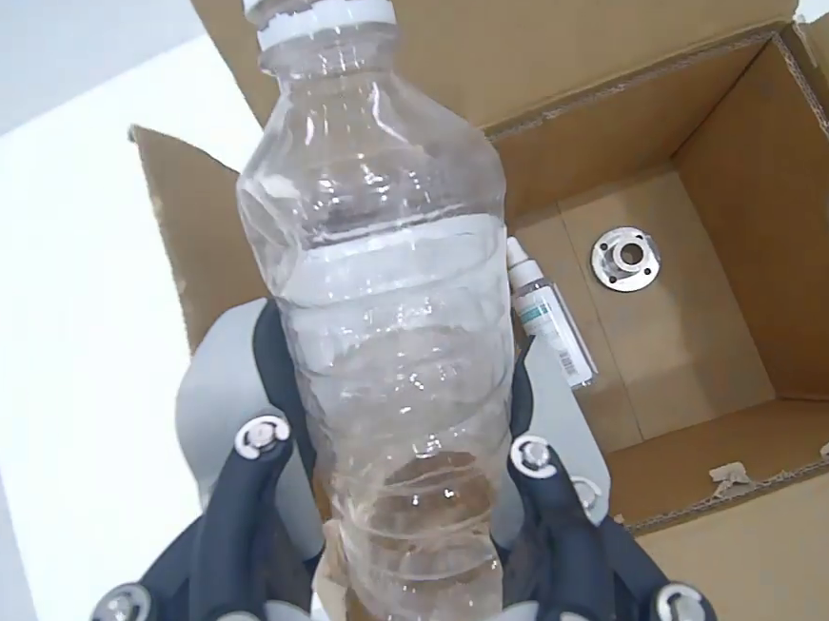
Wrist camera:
how wide would u say the round metal flange @ (624, 261) is
A. 12.3 cm
B. 5.9 cm
C. 25.5 cm
D. 52.7 cm
B.
how far away is the small spray bottle @ (548, 316) from the camera in this shot
A. 38.2 cm
B. 21.0 cm
A.
